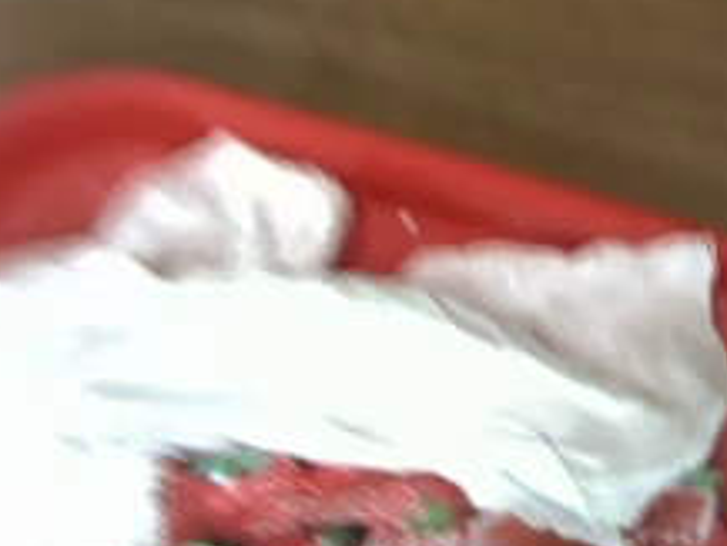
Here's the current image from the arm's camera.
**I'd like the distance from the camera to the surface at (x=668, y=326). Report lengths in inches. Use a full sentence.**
Measured from the camera, the surface at (x=668, y=326) is 9.4 inches away.

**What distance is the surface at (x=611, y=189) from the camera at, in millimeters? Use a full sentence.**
The surface at (x=611, y=189) has a depth from the camera of 260 millimeters.

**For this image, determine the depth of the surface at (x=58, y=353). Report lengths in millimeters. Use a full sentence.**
From the lens, the surface at (x=58, y=353) is about 229 millimeters away.

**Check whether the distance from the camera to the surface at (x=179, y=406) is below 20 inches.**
yes

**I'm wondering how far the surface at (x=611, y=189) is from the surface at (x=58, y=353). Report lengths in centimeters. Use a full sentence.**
Measured point to point, the surface at (x=58, y=353) and the surface at (x=611, y=189) are 12.5 centimeters apart.

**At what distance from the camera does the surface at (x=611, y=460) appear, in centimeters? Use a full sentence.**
The depth of the surface at (x=611, y=460) is 20.5 centimeters.

